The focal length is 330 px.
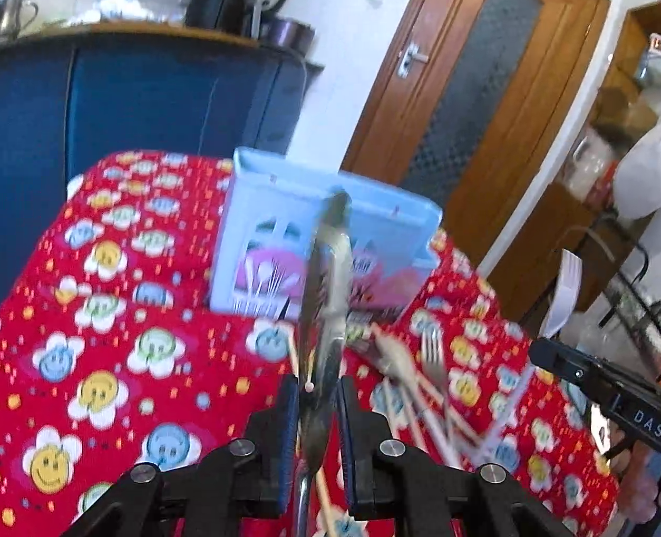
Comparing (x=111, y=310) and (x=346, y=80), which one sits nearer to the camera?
(x=111, y=310)

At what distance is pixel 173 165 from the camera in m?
0.421

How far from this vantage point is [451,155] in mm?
1391

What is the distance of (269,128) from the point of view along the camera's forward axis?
127.2 cm

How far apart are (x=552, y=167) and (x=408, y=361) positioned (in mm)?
1495

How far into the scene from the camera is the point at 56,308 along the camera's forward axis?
179 millimetres

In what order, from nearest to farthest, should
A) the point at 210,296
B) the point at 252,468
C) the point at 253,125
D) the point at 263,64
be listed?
the point at 252,468, the point at 210,296, the point at 263,64, the point at 253,125

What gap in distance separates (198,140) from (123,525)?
0.993 meters

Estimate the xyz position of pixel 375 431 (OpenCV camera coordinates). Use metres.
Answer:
(0.014, 0.048, 0.087)

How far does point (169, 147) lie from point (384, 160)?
1.008 metres

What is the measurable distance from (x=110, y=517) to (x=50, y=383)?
0.157 meters

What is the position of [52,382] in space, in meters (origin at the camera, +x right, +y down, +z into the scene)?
(-0.174, 0.066, 0.138)

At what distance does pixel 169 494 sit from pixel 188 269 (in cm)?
24.3

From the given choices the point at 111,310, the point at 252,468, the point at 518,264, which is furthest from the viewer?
the point at 518,264

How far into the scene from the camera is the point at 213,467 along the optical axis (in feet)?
0.214

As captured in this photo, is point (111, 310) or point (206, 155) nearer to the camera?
point (111, 310)

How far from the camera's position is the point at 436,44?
44.79 inches

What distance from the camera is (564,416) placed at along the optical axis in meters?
0.276

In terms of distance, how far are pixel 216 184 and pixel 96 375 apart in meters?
0.311

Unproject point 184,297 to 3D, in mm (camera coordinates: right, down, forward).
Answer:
(-124, 23, 257)

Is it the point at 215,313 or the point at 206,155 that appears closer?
the point at 215,313

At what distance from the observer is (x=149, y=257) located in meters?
0.260

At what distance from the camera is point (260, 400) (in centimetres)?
19.5
